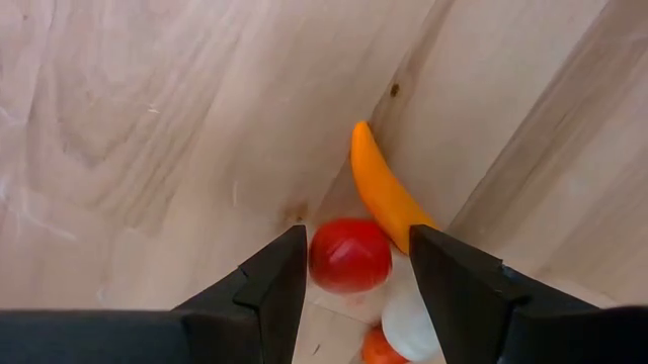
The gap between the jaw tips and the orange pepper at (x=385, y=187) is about 0.021 m.
